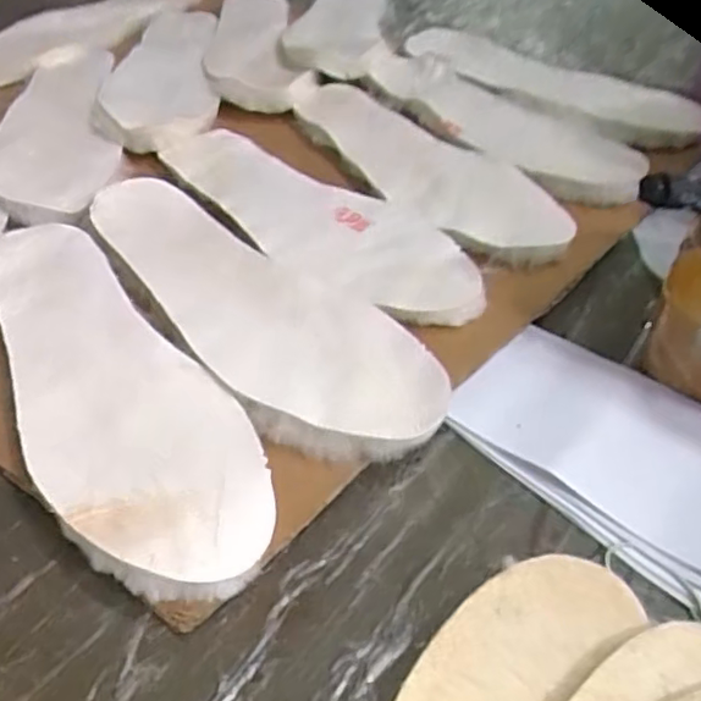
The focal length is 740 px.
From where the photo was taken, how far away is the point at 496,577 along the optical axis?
1.034 ft

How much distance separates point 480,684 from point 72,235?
0.35m

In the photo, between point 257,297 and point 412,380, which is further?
point 257,297

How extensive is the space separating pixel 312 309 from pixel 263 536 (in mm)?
147

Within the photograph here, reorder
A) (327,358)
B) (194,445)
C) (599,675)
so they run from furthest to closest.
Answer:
(327,358)
(194,445)
(599,675)

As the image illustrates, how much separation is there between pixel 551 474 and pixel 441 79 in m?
0.42

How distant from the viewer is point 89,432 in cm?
34.6

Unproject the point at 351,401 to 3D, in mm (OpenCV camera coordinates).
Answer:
(0, 25, 359)

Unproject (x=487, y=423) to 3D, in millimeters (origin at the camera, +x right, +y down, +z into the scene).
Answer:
(70, 37, 377)

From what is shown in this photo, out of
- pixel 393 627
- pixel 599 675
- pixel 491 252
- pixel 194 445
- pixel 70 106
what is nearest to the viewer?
pixel 599 675

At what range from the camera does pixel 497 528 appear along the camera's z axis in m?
0.34

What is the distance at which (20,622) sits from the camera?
307 millimetres

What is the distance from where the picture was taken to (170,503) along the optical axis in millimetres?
317

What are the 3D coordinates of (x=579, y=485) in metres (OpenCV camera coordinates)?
(0.108, 0.063, 0.346)

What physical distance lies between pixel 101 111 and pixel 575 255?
0.36 m

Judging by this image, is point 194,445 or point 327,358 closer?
point 194,445

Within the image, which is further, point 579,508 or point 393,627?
point 579,508

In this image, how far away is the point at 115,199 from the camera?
19.03 inches

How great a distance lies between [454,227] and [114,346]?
22.0 centimetres

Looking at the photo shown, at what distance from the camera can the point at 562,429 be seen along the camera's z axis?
371 millimetres

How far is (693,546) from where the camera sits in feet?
1.05

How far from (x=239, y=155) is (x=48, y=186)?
13.4 cm

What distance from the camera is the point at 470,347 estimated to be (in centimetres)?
41.9
